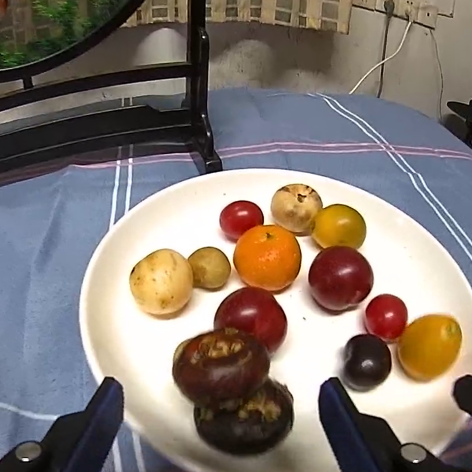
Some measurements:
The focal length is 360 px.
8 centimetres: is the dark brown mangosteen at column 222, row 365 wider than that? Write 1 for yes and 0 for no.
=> 0
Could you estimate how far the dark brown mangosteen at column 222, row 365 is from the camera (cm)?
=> 14.0 centimetres.
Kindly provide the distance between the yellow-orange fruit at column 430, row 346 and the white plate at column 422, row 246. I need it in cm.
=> 11.0 centimetres.
